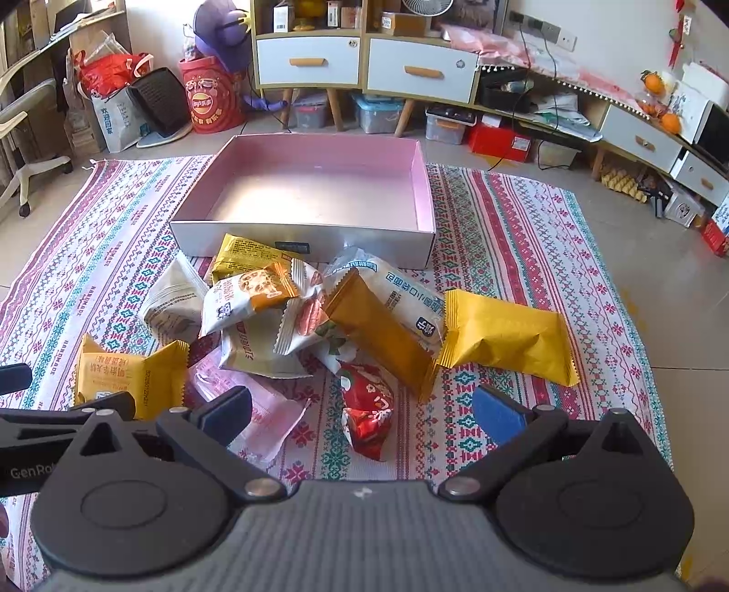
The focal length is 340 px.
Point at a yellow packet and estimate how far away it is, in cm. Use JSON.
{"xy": [490, 331], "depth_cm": 23.6}
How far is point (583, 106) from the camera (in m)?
0.965
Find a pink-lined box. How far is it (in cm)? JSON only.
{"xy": [315, 196], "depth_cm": 38.7}
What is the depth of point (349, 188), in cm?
39.9
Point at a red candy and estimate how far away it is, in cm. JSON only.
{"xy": [368, 395], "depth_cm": 20.7}
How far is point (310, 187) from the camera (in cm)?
39.8
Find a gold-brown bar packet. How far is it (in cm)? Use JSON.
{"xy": [353, 307], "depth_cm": 21.9}
